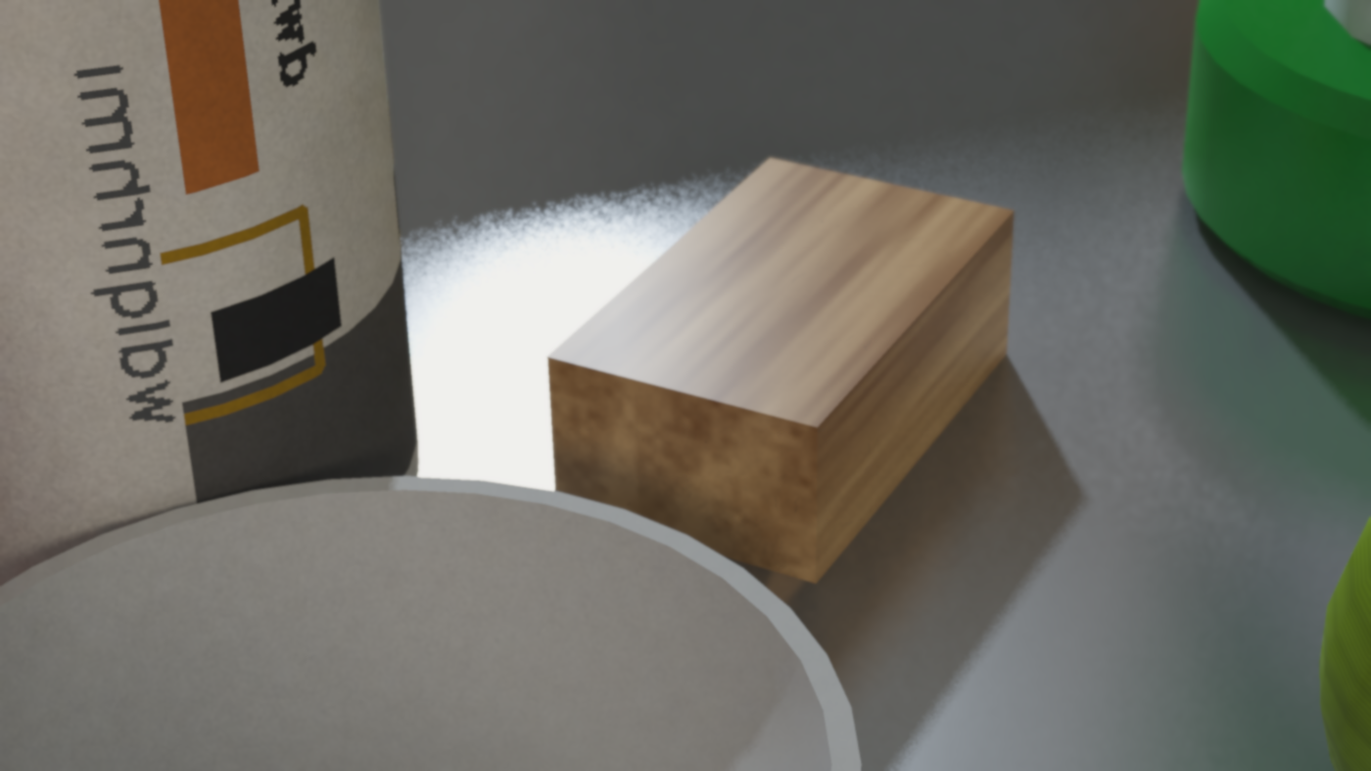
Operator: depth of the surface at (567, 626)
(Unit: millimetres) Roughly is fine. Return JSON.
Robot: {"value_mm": 296}
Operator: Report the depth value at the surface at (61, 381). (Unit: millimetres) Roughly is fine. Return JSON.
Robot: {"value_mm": 291}
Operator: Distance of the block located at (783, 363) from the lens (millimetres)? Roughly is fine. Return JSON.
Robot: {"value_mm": 325}
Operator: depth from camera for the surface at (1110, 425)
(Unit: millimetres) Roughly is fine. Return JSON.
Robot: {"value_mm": 356}
